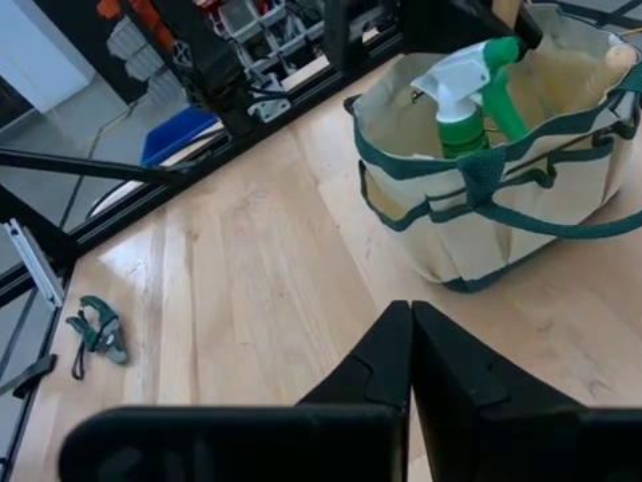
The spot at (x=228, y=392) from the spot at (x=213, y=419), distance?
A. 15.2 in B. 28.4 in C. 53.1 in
A.

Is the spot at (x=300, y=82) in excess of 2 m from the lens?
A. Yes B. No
B.

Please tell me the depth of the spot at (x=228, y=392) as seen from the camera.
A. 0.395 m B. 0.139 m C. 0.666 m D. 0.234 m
A.

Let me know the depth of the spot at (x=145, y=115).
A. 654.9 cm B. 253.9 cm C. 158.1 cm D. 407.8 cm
D.

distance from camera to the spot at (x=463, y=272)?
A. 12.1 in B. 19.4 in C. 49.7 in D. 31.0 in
A.

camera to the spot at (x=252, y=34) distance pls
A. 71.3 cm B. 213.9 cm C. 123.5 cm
B.

